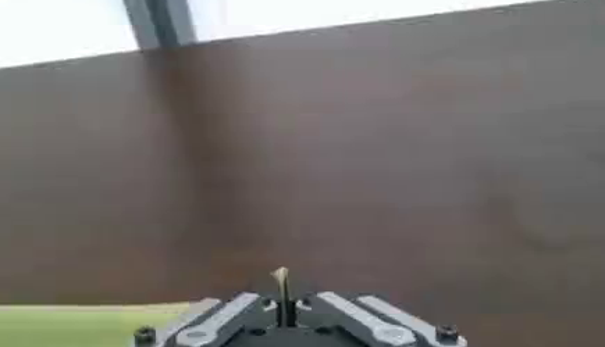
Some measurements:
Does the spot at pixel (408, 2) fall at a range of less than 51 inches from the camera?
yep

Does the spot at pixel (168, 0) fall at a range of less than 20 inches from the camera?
nope

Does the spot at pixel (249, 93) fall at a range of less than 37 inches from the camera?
yep

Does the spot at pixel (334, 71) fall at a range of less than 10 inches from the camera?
nope

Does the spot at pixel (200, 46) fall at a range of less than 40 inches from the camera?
yep

